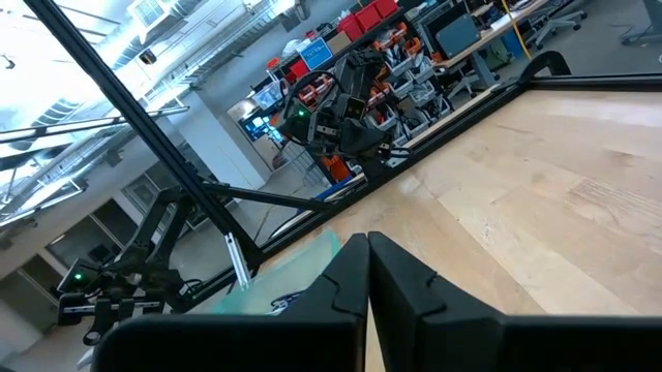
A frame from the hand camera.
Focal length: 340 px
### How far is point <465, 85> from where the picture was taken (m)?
4.044m.

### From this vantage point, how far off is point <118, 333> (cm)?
3.5cm.

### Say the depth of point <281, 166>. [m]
5.513m.

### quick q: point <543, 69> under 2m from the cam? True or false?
True.

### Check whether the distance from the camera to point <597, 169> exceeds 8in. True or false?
True.

